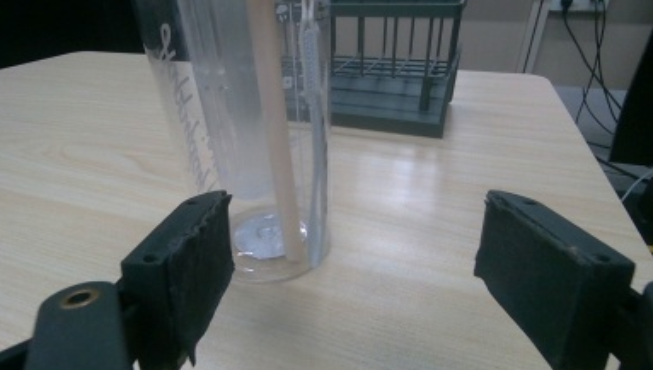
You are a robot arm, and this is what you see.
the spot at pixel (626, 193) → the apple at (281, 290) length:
not in frame
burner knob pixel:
no burner knob visible
can see the jug:
yes
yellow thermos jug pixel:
no yellow thermos jug in view
